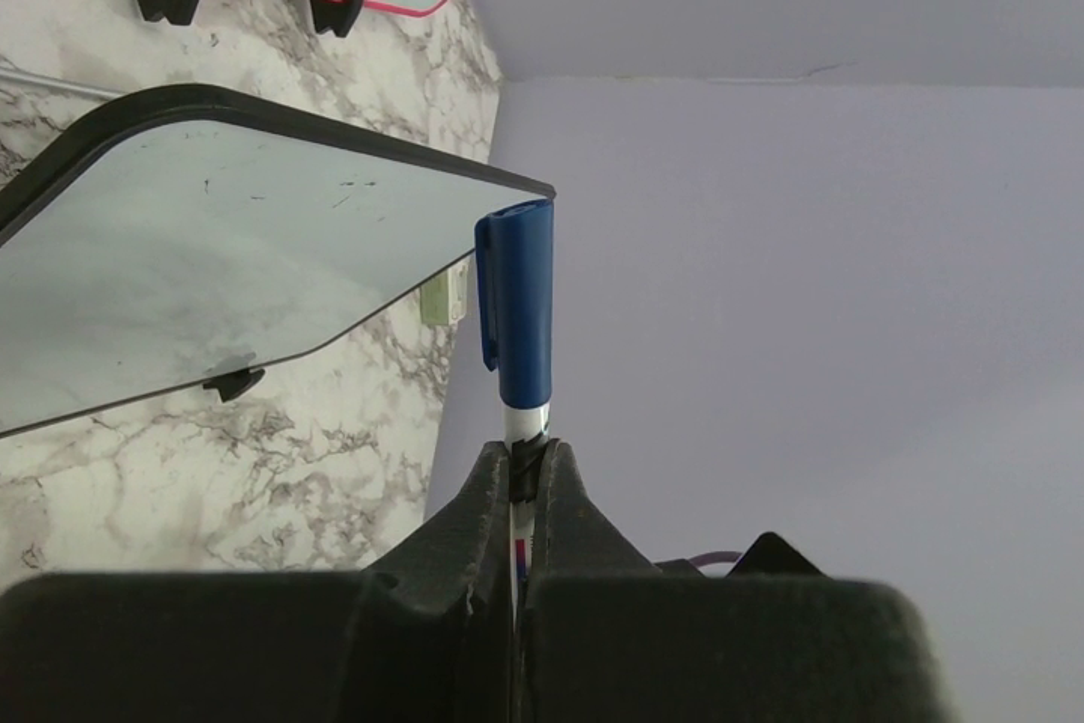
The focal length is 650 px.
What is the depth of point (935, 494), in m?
0.70
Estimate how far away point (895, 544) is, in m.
0.70
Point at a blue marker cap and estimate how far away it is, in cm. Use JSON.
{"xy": [512, 232], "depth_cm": 11.7}
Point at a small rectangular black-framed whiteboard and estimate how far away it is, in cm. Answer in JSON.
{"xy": [219, 222], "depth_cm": 18.2}
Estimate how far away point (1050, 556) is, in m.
0.67
